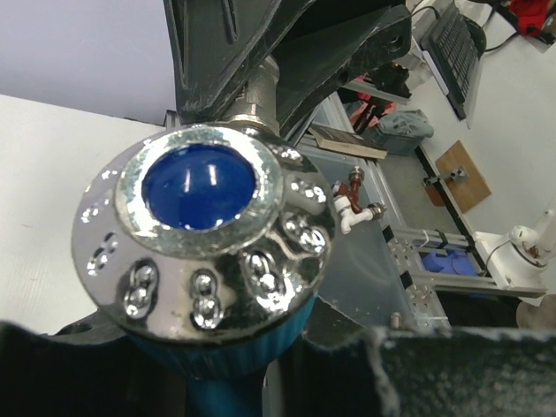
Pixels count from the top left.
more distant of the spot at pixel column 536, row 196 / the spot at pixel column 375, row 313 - The spot at pixel column 536, row 196
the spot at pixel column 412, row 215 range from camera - 258 cm
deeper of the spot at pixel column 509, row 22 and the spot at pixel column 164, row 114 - The spot at pixel column 509, row 22
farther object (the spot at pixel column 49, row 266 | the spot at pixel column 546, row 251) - The spot at pixel column 546, row 251
